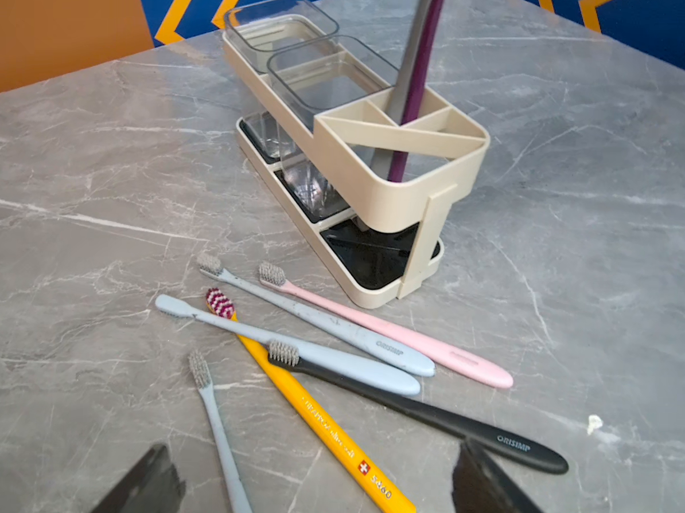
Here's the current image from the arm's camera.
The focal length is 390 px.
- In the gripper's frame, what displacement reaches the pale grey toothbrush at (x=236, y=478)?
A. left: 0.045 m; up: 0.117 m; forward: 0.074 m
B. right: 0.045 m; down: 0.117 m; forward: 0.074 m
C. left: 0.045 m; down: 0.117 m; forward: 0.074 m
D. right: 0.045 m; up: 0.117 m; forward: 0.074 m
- C
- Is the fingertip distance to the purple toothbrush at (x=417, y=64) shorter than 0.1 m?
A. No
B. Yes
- A
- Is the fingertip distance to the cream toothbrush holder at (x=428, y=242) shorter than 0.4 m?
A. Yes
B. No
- A
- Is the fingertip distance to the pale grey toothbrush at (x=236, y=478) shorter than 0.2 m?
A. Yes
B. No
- A
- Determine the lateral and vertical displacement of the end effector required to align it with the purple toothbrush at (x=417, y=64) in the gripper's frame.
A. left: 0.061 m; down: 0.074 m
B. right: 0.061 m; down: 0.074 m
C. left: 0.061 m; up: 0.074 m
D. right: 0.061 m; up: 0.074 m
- D
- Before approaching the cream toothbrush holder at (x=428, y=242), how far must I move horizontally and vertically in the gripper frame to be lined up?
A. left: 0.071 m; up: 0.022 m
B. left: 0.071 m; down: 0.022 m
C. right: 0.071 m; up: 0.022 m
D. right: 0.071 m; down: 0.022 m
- D
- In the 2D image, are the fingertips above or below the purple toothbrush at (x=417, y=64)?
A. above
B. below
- B
